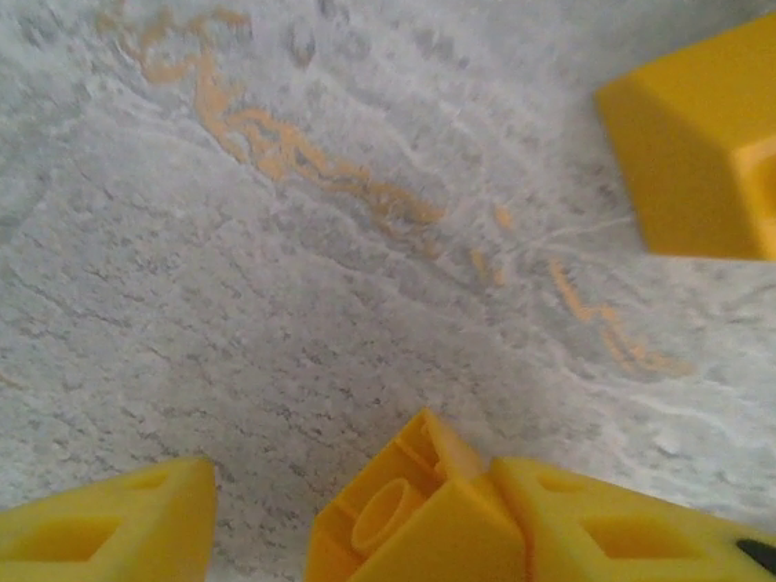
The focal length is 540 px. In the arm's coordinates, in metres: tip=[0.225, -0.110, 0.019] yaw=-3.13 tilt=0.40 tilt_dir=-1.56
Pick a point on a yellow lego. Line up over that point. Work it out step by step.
Yellow lego: pixel (412, 531)
Spot straight below the gripper: (350, 487)
Gap right in the image ≈ 0.009 m
Gap up in the image ≈ 0.003 m
Image right, in the arm's axes = (cos(yaw), sin(yaw)) = (cos(-3.13), sin(-3.13)) = (-1.000, -0.012)
Image up, in the arm's axes = (-sin(yaw), cos(yaw)) = (0.012, -1.000)
Move = gap right × image right + gap up × image up = 0.009 × (-1.000, -0.012) + 0.003 × (0.012, -1.000) = (-0.009, -0.003) m
Goal = tip + move = (0.225, -0.110) + (-0.009, -0.003) = (0.216, -0.113) m
Length of the move = √((-0.009)² + (-0.003)²) = 0.009 m
Lined up to begin with (within 0.02 m)? 0.009 < 0.02, so yes
